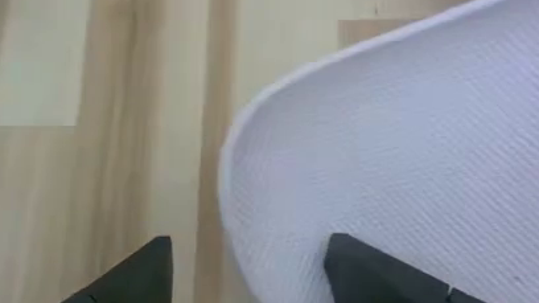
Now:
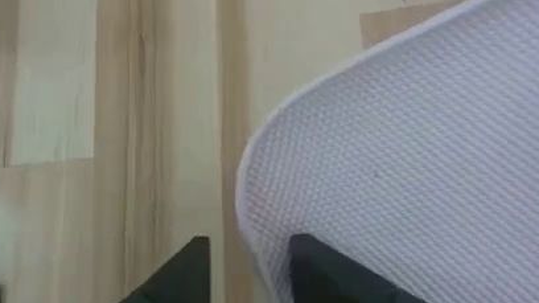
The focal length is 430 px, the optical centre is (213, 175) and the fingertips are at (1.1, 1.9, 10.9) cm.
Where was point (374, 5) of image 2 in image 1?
[349, 14]
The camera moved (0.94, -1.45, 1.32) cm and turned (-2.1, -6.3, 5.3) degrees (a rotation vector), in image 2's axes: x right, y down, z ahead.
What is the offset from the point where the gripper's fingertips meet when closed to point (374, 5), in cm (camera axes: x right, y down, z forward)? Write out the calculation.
Match in image 1: (349, 14)
Lens distortion: small
Corrected for the turn = (349, 14) rotated by (2.1, 6.3, -5.3) degrees = (388, -26)
Disparity in y = -26 - 5 = -31 px
Pixels from centre = -26 - 175 = -201 px
Depth = (focal length × move down - pixels from centre × move ahead) / disparity = (430 × (-1.45) - (-201) × 1.32) / (-31) = (-623.5 - (-265.32)) / (-31) = -358.18 / (-31) = 11.6 cm
Right of the camera = (x - centre x) × depth / focal length = (374 - 213) × 11.6 / 430 = 4.3 cm
Down from the camera = (y - centre y) × depth / focal length = (5 - 175) × 11.6 / 430 = -4.6 cm
Offset = (right, down, depth) - fingertips = (4.3, -4.6, 11.6) - (1.1, 1.9, 10.9) = (3.2, -6.5, 0.7) cm
Is that point where the fingertips would close? no
